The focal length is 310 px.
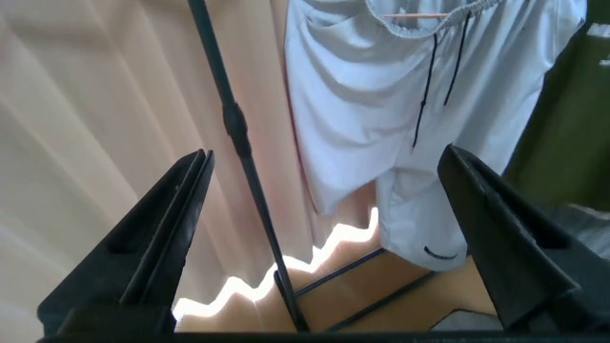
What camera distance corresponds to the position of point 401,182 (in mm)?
758

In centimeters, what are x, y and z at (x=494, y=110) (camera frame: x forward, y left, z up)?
(50.9, -31.6, 9.6)

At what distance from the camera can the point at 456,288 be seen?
1.059 meters

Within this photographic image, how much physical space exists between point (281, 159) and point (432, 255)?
1.556 feet

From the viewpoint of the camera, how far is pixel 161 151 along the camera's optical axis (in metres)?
0.716

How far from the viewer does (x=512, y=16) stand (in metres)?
0.420

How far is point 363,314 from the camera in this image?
1.027 m

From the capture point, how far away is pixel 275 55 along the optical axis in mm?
630

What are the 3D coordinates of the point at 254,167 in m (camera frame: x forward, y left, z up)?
(0.581, 0.086, 0.005)

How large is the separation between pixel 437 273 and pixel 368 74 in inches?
32.47

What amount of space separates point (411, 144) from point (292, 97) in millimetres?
268

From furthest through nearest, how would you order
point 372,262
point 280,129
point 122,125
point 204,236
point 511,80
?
1. point 372,262
2. point 204,236
3. point 280,129
4. point 122,125
5. point 511,80

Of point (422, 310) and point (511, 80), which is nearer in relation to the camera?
point (511, 80)

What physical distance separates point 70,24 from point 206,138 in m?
0.299

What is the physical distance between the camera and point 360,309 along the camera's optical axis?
1047 millimetres

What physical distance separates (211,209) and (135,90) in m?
0.388

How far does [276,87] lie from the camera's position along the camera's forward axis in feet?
2.227

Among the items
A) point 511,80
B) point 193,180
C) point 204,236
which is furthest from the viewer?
point 204,236

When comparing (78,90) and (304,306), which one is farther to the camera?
(304,306)

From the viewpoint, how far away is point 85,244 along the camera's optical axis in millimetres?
754

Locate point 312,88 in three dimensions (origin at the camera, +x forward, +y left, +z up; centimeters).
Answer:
(66.0, -2.4, 17.1)

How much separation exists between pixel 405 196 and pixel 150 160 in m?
0.619
